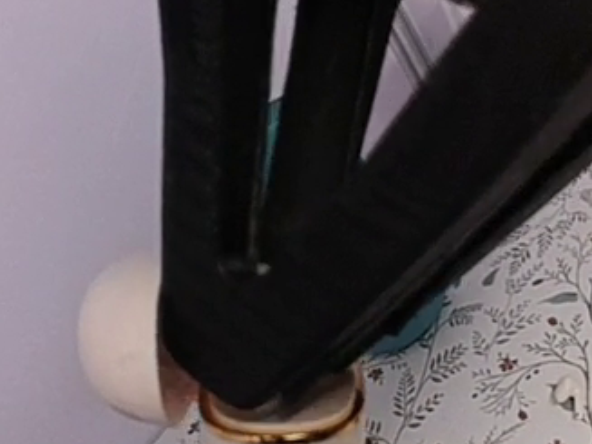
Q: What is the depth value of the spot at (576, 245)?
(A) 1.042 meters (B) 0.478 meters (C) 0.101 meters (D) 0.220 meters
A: B
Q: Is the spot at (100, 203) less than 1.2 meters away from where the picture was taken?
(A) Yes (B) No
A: A
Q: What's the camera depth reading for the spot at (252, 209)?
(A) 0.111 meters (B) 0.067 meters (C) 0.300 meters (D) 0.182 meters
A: B
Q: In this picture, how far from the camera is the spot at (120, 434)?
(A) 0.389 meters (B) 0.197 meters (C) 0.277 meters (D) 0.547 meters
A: D
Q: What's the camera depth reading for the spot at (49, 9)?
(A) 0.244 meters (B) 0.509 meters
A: B
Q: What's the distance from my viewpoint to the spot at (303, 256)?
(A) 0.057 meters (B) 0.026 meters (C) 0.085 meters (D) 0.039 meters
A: A
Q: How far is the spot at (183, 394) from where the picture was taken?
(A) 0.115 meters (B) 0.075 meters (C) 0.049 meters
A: B
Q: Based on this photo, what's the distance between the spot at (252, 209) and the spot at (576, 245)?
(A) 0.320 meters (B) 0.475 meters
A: B
